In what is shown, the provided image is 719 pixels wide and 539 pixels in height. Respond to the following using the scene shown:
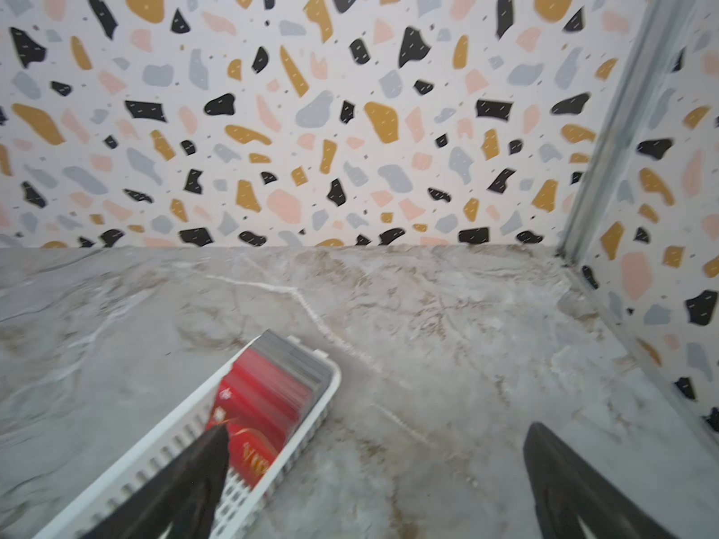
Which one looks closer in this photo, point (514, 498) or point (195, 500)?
point (195, 500)

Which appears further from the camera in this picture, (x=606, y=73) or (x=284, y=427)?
(x=606, y=73)

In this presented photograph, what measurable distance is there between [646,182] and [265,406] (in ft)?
1.686

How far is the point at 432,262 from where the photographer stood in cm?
47.2

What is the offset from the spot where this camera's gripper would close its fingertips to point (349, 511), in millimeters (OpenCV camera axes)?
(-13, 122, 138)

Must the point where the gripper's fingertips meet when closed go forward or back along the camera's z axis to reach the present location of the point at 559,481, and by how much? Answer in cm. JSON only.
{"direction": "back", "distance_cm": 2.0}

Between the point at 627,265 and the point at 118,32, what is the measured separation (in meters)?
0.739

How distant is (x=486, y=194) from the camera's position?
48.2 centimetres

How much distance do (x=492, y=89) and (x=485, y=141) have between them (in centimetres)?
6.4

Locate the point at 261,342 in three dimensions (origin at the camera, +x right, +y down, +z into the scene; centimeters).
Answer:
(-9.3, 6.6, 29.7)

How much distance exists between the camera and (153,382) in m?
0.332

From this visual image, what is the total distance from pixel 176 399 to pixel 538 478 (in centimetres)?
33.4

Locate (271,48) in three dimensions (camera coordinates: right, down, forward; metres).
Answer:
(-0.114, -0.270, 0.403)

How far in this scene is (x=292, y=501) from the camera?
9.48 inches

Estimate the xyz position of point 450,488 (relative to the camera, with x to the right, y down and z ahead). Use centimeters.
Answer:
(7.3, 16.4, 23.8)

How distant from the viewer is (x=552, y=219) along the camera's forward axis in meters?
0.496

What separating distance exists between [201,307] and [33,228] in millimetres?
397

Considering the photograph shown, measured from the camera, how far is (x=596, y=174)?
430mm

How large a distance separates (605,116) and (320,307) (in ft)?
1.559

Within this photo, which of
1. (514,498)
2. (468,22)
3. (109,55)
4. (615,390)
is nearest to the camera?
(514,498)

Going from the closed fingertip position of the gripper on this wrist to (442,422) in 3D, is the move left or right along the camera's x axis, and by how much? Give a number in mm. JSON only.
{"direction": "right", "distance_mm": 72}

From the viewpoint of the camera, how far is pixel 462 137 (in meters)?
0.441

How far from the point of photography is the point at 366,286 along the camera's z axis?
436 mm

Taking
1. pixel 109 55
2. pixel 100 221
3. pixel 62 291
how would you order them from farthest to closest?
pixel 100 221
pixel 62 291
pixel 109 55

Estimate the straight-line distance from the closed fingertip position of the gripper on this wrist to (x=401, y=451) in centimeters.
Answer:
19.6

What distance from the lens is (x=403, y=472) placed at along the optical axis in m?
0.250
